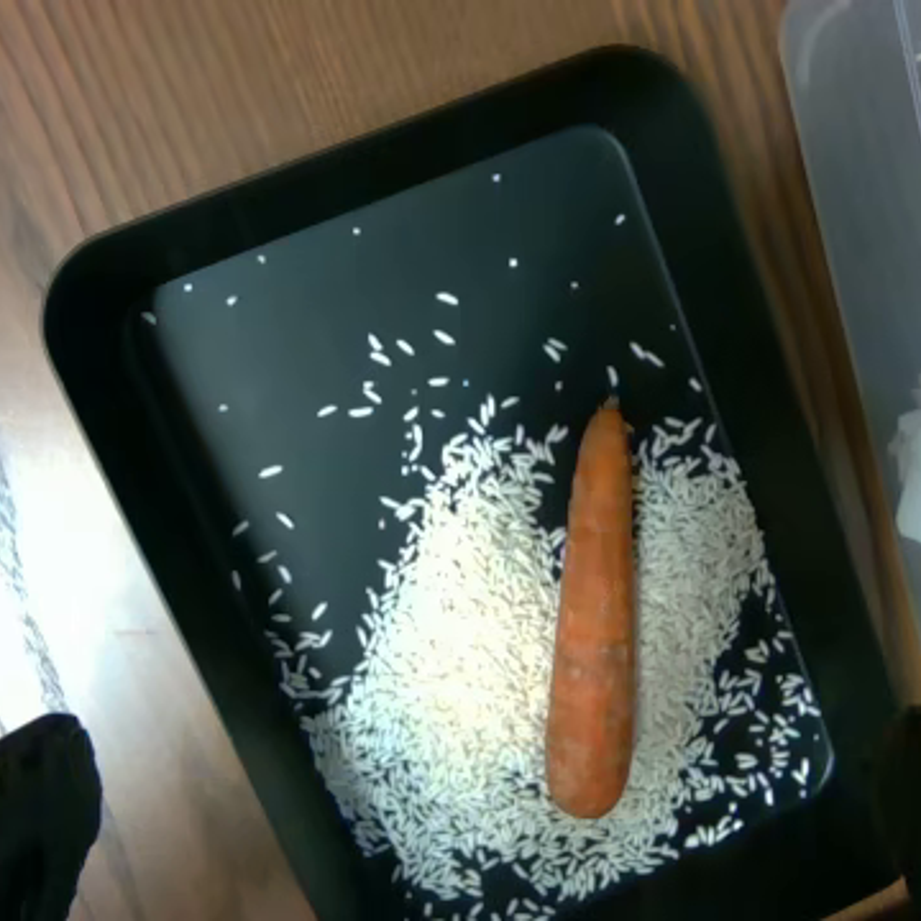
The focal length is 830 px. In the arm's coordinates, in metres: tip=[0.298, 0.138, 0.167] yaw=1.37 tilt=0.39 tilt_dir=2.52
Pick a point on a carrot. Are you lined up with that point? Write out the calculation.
Carrot: pixel (594, 656)
Where the gripper would land: (386, 512)
Error right in the image ≈ 0.063 m
Error up in the image ≈ -0.042 m
Image right, in the arm's axes = (cos(yaw), sin(yaw)) = (cos(1.37), sin(1.37)) = (0.199, 0.980)
Image up, in the arm's axes = (-sin(yaw), cos(yaw)) = (-0.980, 0.199)
Move = error right × image right + error up × image up = 0.063 × (0.199, 0.980) + (-0.042) × (-0.980, 0.199) = (0.054, 0.053) m
Goal = tip + move = (0.298, 0.138) + (0.054, 0.053) = (0.352, 0.191) m
Distance to move = √(0.054² + 0.053²) = 0.076 m
Lined up (within 0.02 m)? 0.076 ≥ 0.02, so no
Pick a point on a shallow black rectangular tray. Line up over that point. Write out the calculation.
Shallow black rectangular tray: pixel (594, 131)
Where the gripper would land: (386, 512)
Error right in the image ≈ 0.065 m
Error up in the image ≈ 0.120 m
Image right, in the arm's axes = (cos(yaw), sin(yaw)) = (cos(1.37), sin(1.37)) = (0.199, 0.980)
Image up, in the arm's axes = (-sin(yaw), cos(yaw)) = (-0.980, 0.199)
Move = error right × image right + error up × image up = 0.065 × (0.199, 0.980) + 0.120 × (-0.980, 0.199) = (-0.105, 0.088) m
Goal = tip + move = (0.298, 0.138) + (-0.105, 0.088) = (0.193, 0.226) m
Distance to move = √((-0.105)² + 0.088²) = 0.137 m
Already lined up (within 0.02 m)? 0.137 ≥ 0.02, so no
